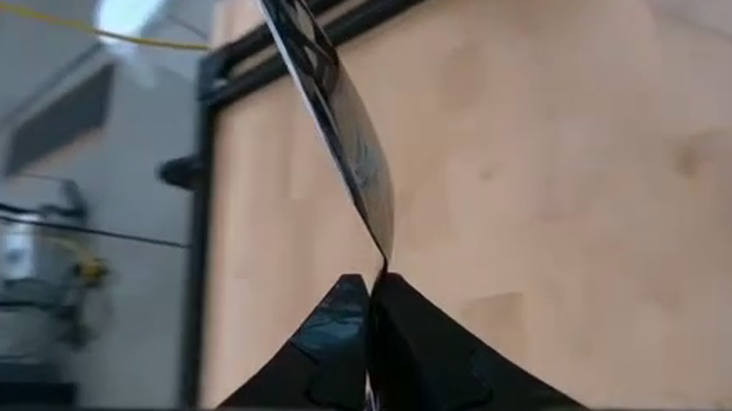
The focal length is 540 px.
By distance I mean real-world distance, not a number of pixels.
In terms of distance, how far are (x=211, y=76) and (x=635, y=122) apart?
49.7 cm

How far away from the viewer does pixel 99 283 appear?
2.447 m

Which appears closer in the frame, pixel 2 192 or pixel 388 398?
pixel 388 398

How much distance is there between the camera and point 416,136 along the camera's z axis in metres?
0.480

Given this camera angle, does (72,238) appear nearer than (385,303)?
No

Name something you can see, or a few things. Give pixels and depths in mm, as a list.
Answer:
- thin dark blade-shaped utensil (323, 81): 101 mm

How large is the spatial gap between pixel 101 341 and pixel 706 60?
2495 mm

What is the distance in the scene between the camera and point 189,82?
238.6cm

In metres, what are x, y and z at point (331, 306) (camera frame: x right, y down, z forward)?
(-0.006, 0.016, 0.087)

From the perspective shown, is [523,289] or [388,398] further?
[523,289]

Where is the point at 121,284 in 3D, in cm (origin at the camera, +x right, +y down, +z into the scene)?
(-109.5, 35.4, 232.4)

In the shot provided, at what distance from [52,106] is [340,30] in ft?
11.431

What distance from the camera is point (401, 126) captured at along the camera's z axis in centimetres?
49.3

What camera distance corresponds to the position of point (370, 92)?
52.7 cm

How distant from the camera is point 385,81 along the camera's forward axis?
520 mm

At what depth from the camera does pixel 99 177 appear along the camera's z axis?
8.806ft

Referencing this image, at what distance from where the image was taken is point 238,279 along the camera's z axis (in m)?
0.570
